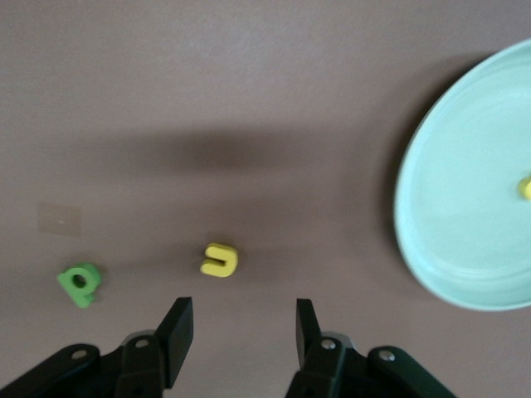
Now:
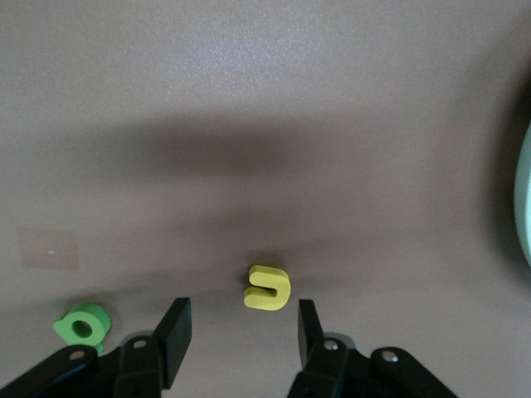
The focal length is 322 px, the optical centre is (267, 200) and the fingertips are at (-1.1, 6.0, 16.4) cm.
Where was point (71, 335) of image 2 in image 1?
[70, 285]
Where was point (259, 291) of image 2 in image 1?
[213, 261]
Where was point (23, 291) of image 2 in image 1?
[37, 249]
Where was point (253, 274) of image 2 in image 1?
[209, 249]
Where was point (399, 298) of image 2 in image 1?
[317, 274]
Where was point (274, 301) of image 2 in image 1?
[223, 270]
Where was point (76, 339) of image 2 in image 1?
[74, 289]
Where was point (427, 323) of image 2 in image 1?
[339, 296]
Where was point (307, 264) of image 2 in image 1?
[250, 243]
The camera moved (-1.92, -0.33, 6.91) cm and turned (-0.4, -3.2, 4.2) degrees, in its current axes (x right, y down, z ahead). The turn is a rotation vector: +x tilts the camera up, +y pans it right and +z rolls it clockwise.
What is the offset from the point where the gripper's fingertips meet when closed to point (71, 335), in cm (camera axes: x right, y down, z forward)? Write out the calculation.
Match in image 1: (70, 285)
Lens distortion: small
With the camera's turn undone = (70, 285) rotated by (0.4, 3.2, -4.2) degrees = (101, 293)
Shift in y = 293 - 335 = -42 px
Pixels from centre = 293 - 200 = 93 px
Depth = (focal length * move down - pixels from centre * move ahead) / shift = (322 * (-0.33) - 93 * 6.91) / (-42) = (-106.26 - 642.63) / (-42) = -748.89 / (-42) = 17.8 cm
Right of the camera ≈ -11.0 cm
Down from the camera ≈ 7.6 cm
Offset = (right, down, depth) - fingertips = (-11.0, 7.6, 17.8) - (-1.1, 6.0, 16.4) = (-9.9, 1.6, 1.4) cm
Between the fingers? no
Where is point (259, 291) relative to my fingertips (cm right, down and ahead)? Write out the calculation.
Match in image 1: (213, 261)
Lens distortion: small
With the camera's turn undone = (213, 261) rotated by (0.4, 3.2, -4.2) degrees = (236, 261)
Shift in y = 261 - 291 = -30 px
Pixels from centre = 261 - 200 = 61 px
Depth = (focal length * move down - pixels from centre * move ahead) / shift = (322 * (-0.33) - 61 * 6.91) / (-30) = (-106.26 - 421.51) / (-30) = -527.77 / (-30) = 17.6 cm
Right of the camera = (x - centre x) * depth / focal length = (259 - 267) * 17.6 / 322 = -0.4 cm
Down from the camera = (y - centre y) * depth / focal length = (291 - 200) * 17.6 / 322 = 5.0 cm
Offset = (right, down, depth) - fingertips = (-0.4, 5.0, 17.6) - (-1.1, 6.0, 16.4) = (0.7, -1.0, 1.2) cm
Between the fingers? maybe
